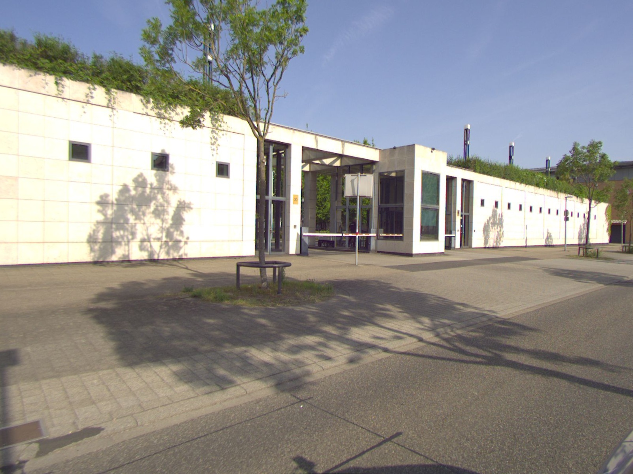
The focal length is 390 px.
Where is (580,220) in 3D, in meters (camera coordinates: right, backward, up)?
(31.04, -44.98, 1.90)

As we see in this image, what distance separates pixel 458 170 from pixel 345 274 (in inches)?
716

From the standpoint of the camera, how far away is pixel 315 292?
881 centimetres

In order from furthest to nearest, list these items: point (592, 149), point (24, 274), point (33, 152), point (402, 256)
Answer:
point (592, 149) → point (402, 256) → point (33, 152) → point (24, 274)

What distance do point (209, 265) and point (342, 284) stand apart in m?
5.01

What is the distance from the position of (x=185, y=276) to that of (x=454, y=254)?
1564 cm

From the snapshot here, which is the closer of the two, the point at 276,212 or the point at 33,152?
the point at 33,152

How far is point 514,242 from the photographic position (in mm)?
33174

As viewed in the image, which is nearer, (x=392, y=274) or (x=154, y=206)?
(x=392, y=274)

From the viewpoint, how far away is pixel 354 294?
8.79 metres

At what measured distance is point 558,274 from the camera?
1401 centimetres

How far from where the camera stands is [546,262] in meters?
18.8

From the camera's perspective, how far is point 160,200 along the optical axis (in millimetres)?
14014

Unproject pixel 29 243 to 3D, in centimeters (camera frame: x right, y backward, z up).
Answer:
(-828, -1164, -18)

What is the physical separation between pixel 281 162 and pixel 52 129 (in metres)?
9.78

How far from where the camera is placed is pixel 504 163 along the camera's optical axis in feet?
108

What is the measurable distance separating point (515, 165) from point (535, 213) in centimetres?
528

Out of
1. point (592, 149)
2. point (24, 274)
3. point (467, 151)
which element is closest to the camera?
point (24, 274)

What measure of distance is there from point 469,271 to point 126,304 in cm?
1118

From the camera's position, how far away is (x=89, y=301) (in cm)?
736

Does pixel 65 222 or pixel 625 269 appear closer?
pixel 65 222

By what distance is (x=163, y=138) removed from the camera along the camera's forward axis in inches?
552

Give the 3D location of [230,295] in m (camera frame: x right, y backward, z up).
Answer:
(-1.75, -8.12, -1.14)
